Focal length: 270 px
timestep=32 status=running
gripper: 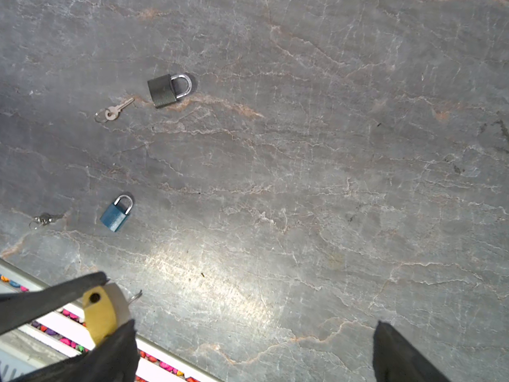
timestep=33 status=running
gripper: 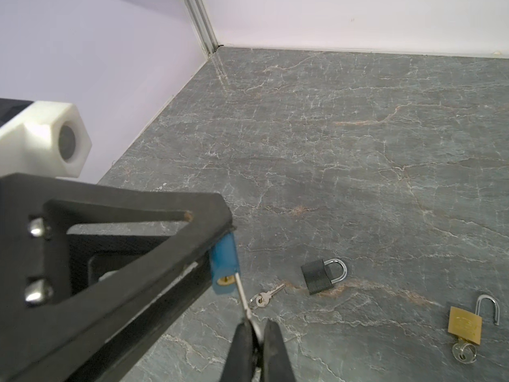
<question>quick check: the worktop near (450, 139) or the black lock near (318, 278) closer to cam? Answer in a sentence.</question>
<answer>The black lock is in front.</answer>
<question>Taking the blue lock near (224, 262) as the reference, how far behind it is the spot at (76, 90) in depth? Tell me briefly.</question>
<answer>by 42.6 cm</answer>
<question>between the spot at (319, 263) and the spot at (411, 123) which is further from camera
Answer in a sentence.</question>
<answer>That's the spot at (411, 123).</answer>
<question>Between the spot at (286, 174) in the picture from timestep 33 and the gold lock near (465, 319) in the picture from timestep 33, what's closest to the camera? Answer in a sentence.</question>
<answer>The nearer one is the gold lock near (465, 319) in the picture from timestep 33.</answer>
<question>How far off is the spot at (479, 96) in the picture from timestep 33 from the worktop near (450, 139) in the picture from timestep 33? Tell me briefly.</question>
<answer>Looks like 9.5 cm.</answer>
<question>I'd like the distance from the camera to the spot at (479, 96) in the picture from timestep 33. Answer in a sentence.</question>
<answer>That's 40.5 cm.</answer>
